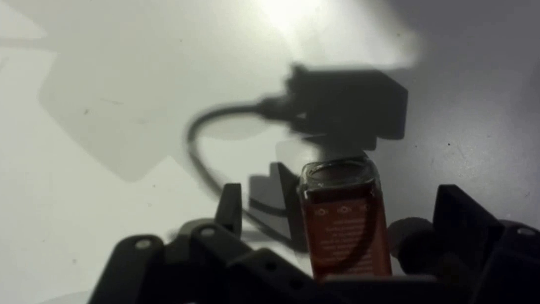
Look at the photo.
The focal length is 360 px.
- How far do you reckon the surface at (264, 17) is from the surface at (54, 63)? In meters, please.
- 0.140 meters.
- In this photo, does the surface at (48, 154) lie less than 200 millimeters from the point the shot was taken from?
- No.
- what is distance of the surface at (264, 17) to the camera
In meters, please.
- 0.206 meters.
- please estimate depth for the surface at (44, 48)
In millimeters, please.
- 232 millimeters.
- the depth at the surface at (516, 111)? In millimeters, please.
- 198 millimeters.
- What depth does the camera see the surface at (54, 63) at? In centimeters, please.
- 23.4 centimeters.
